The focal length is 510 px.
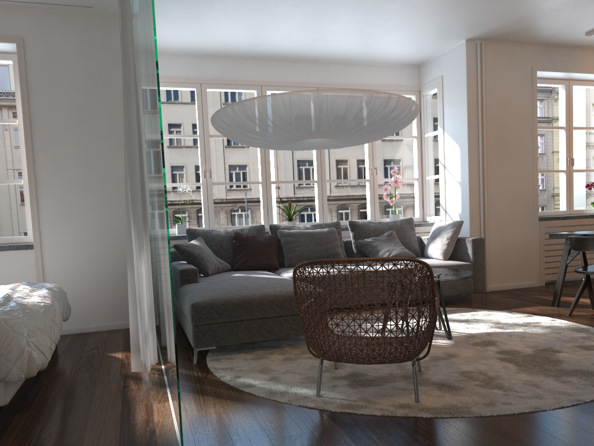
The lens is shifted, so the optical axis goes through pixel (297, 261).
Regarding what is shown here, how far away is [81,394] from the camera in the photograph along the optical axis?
2836 millimetres

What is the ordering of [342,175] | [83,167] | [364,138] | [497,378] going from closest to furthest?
1. [497,378]
2. [364,138]
3. [83,167]
4. [342,175]

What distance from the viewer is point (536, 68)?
5886mm

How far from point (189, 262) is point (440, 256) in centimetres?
252

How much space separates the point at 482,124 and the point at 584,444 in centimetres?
449

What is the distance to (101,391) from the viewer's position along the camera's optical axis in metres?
2.87

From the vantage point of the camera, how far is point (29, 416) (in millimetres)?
2528

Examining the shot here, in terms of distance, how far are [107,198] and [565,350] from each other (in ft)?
12.5

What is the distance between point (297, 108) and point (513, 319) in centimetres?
255

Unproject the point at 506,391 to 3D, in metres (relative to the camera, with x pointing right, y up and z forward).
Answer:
(1.04, -0.64, 2.55)

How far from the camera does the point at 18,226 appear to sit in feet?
186

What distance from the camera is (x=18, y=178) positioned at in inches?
2218

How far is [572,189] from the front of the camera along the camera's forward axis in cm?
645

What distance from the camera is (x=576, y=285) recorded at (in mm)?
6013

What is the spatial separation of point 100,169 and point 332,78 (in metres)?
3.04

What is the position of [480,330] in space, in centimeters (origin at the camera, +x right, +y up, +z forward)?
(139, -52, 389)

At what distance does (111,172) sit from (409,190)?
169 feet

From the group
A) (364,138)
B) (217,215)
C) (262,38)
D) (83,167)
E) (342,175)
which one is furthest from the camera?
(217,215)

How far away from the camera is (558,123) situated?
55156 millimetres

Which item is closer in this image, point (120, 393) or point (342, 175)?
point (120, 393)

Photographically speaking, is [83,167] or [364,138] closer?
[364,138]

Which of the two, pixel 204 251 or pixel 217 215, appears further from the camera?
pixel 217 215

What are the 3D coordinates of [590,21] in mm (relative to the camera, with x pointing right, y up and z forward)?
(2997, 2448, 5242)
